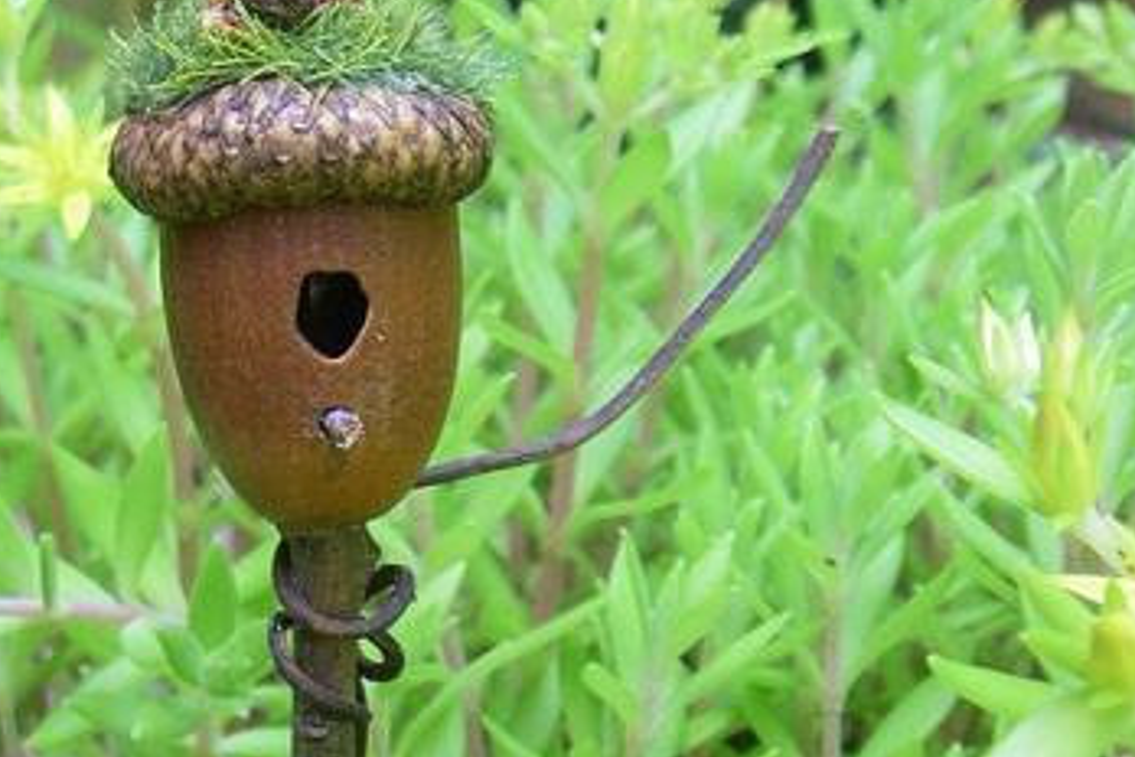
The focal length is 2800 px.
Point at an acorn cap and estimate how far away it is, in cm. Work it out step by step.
Pixel: (301, 148)
Edges: (112, 158), (494, 138)
Apparent size = √((494 - 112)² + (158 - 138)²) = 383 px
Actual size ≈ 2.4 cm
Depth = focal length · actual size / apparent size = 2800 · 2.4 / 383 = 17.5 cm
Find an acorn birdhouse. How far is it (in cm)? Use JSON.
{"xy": [314, 236], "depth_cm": 18.1}
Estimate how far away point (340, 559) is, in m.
0.19
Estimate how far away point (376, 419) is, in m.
0.18
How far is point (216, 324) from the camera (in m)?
0.18
